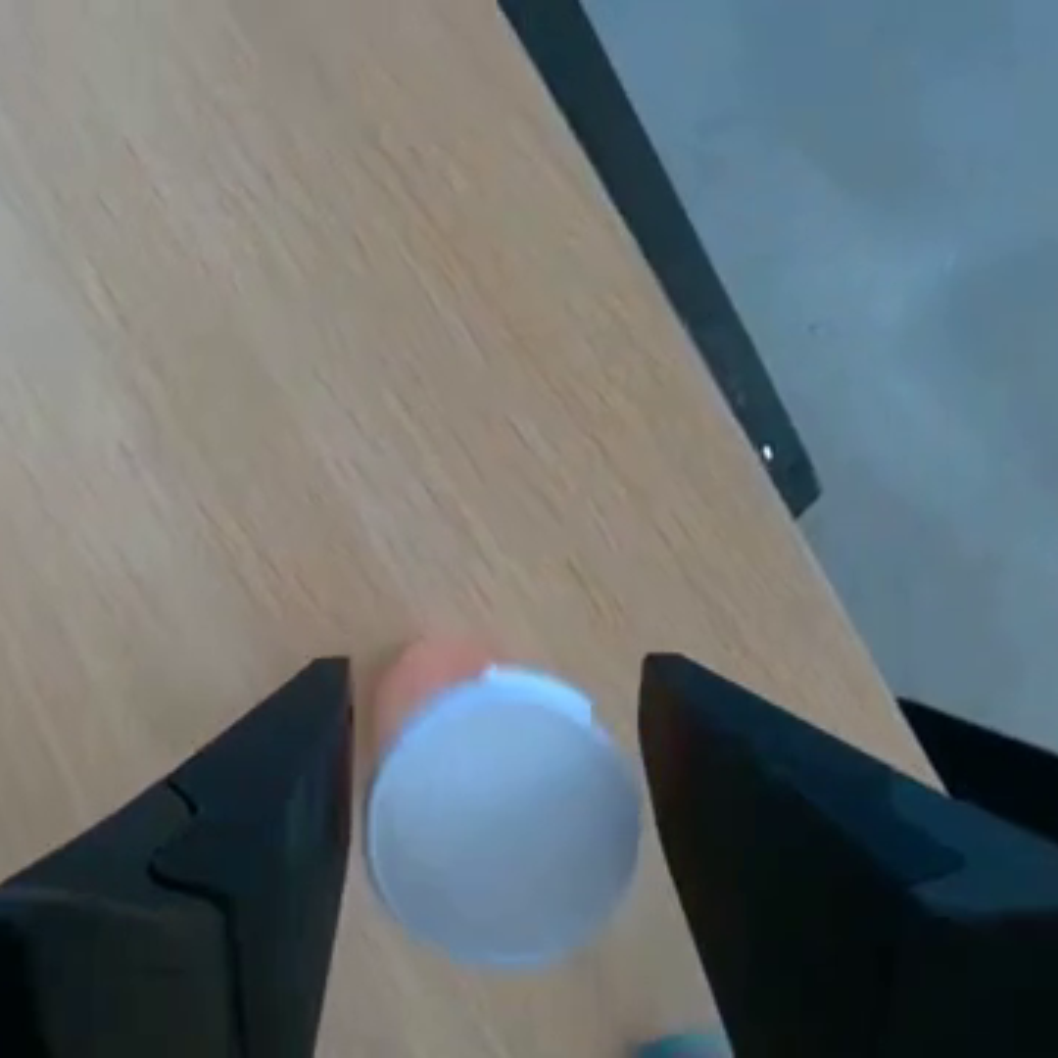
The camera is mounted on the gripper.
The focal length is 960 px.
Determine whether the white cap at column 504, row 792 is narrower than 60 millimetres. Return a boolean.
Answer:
True
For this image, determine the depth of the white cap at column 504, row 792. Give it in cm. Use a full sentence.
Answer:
The distance between the lens and the white cap at column 504, row 792 is 9 centimetres.
